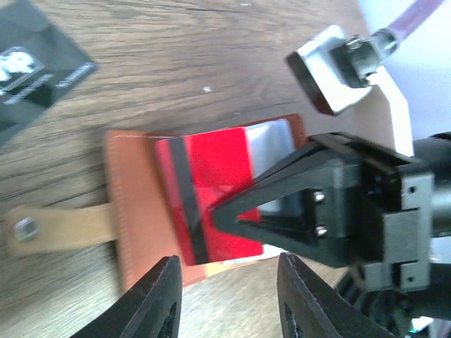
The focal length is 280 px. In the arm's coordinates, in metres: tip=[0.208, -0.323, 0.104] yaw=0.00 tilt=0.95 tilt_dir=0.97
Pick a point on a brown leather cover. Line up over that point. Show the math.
Brown leather cover: pixel (148, 239)
Going straight down, the gripper lands at: (137, 266)
Offset right in the picture ≈ 0.005 m
Offset up in the picture ≈ 0.015 m
Picture right, in the arm's axes = (cos(yaw), sin(yaw)) = (cos(0.00), sin(0.00)) = (1.000, 0.000)
Picture up, in the arm's axes = (-sin(yaw), cos(yaw)) = (0.000, 1.000)
Move = offset right · picture right + offset up · picture up = 0.005 · (1.000, 0.000) + 0.015 · (0.000, 1.000) = (0.005, 0.015) m
Target = tip + move = (0.208, -0.323) + (0.005, 0.015) = (0.213, -0.308) m
Length of the move = √(0.005² + 0.015²) = 0.016 m
Lined up already (within 0.02 m)? 0.016 < 0.02, so yes
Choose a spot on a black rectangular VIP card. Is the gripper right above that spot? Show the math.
Black rectangular VIP card: pixel (43, 65)
Going straight down, the gripper lands at: (137, 266)
Offset right in the picture ≈ -0.065 m
Offset up in the picture ≈ 0.113 m
Picture right, in the arm's axes = (cos(yaw), sin(yaw)) = (cos(0.00), sin(0.00)) = (1.000, 0.000)
Picture up, in the arm's axes = (-sin(yaw), cos(yaw)) = (0.000, 1.000)
Move = offset right · picture right + offset up · picture up = -0.065 · (1.000, 0.000) + 0.113 · (0.000, 1.000) = (-0.065, 0.113) m
Target = tip + move = (0.208, -0.323) + (-0.065, 0.113) = (0.143, -0.210) m
Length of the move = √((-0.065)² + 0.113²) = 0.130 m
Lined up (within 0.02 m)? 0.130 ≥ 0.02, so no
